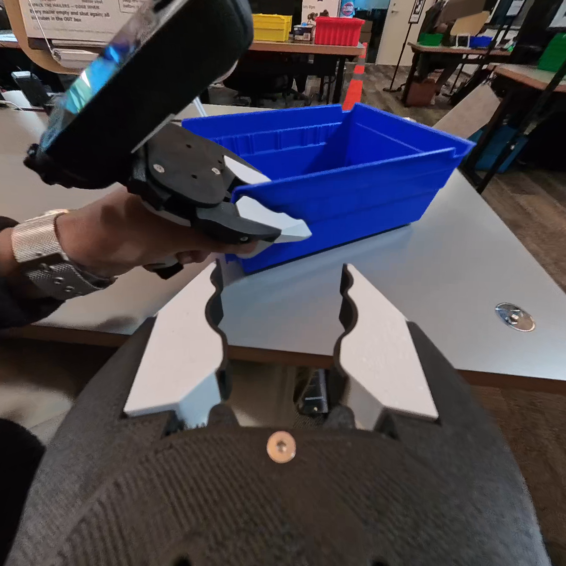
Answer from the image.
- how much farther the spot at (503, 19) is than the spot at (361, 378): 179.7 cm
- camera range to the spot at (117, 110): 10.2 cm
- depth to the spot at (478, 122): 200.0 cm
